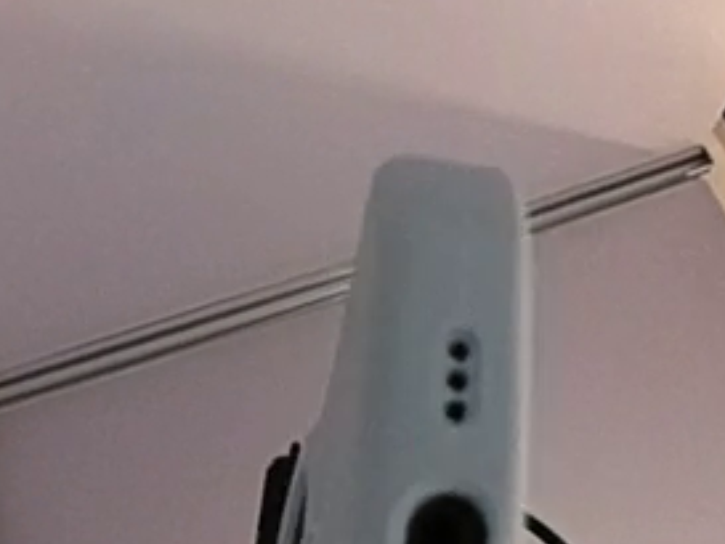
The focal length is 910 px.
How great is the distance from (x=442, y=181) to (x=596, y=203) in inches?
40.13

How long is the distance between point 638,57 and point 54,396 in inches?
27.69

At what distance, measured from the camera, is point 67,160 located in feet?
2.196

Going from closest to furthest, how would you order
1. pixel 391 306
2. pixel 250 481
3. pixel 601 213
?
pixel 391 306 → pixel 250 481 → pixel 601 213

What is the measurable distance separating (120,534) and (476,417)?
2.861ft

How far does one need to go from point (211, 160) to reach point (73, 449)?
1.216 feet

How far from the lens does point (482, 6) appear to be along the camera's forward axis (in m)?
0.699

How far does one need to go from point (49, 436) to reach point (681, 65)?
77.4 cm

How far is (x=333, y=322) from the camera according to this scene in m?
0.988

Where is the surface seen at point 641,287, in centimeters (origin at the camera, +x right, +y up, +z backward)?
(32.6, -2.0, -102.8)

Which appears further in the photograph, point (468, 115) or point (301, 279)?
point (301, 279)

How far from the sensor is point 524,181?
99.0cm

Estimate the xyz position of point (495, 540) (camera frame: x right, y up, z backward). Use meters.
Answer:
(0.010, -0.020, -0.065)

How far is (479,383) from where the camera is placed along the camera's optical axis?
0.071 metres

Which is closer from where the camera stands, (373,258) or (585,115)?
(373,258)

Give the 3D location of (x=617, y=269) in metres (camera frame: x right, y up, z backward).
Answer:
(0.300, 0.002, -1.038)

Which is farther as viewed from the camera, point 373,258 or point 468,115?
point 468,115

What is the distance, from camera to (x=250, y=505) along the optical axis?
0.885 metres

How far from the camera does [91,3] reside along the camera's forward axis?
1.788ft

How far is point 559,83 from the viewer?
84.2 cm

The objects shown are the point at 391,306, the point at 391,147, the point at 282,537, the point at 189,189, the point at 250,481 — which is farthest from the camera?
the point at 250,481

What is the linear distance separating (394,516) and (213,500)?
86.5 cm

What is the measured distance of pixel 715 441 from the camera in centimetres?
94.1
